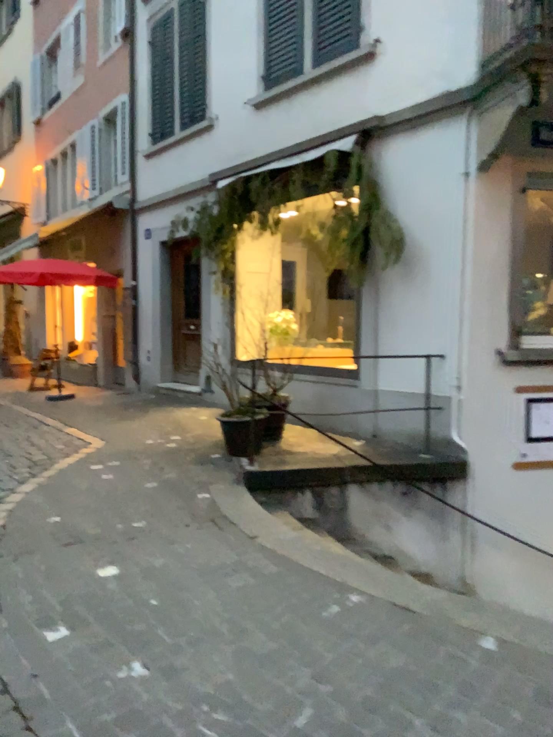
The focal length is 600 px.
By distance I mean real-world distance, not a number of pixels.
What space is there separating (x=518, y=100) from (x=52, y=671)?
455cm

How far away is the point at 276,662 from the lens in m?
2.31

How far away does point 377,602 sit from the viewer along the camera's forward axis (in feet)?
9.21

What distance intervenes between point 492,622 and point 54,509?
9.72 feet

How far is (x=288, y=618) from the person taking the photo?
104 inches

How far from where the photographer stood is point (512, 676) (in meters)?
2.20

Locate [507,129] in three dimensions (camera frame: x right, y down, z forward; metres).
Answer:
(1.72, -1.72, 4.48)

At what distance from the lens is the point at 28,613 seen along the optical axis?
9.07ft

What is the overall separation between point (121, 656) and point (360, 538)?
7.22ft

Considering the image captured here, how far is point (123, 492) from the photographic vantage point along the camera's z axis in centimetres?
462

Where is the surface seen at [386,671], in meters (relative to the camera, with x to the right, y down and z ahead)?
(0.41, 1.16, 2.24)

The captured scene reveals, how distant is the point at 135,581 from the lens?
120 inches

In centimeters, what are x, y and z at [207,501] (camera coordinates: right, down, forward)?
(-50, 104, 444)

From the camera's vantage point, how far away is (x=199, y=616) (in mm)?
2678

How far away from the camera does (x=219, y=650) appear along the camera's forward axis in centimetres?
240
